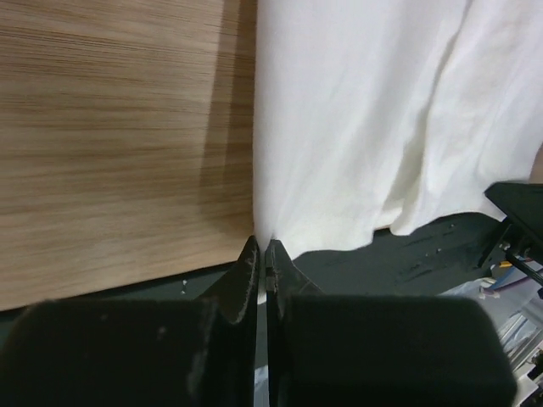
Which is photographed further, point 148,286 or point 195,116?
point 148,286

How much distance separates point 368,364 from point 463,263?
1.209 feet

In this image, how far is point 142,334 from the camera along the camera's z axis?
32 millimetres

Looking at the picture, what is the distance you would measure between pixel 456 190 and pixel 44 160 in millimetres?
235

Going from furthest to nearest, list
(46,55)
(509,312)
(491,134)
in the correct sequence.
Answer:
(509,312), (491,134), (46,55)

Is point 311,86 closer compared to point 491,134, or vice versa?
point 311,86

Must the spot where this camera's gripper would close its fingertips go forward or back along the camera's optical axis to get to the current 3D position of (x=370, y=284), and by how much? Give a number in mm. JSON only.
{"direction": "forward", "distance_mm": 112}

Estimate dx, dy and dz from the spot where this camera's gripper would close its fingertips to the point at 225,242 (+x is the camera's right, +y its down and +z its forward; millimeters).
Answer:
(-20, 0, 14)

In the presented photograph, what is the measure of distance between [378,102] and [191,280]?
0.407 ft

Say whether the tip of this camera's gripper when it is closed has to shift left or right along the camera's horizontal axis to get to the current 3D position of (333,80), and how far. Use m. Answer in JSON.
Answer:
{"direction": "right", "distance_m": 0.029}

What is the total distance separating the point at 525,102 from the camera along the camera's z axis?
207 millimetres

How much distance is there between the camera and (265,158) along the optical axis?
14.0 centimetres

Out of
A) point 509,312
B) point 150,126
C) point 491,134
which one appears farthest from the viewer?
point 509,312

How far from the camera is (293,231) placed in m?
0.167

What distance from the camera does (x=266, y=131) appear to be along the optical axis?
0.440 ft

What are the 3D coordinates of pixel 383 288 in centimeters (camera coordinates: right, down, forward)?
(9.3, 7.0, 27.8)

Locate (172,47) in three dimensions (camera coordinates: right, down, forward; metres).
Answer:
(-0.032, -0.050, 0.105)

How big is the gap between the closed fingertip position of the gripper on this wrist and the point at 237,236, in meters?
0.022

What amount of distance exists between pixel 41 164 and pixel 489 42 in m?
0.207

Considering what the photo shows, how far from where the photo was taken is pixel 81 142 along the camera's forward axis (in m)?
0.107

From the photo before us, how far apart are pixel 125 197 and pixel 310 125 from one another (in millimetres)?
80

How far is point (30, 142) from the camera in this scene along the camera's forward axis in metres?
0.100

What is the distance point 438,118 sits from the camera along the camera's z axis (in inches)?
7.00

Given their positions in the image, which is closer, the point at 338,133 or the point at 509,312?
the point at 338,133

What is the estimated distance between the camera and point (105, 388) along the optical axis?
0.029m

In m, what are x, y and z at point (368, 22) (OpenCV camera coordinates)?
(0.038, -0.072, 0.131)

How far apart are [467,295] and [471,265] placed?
0.244 ft
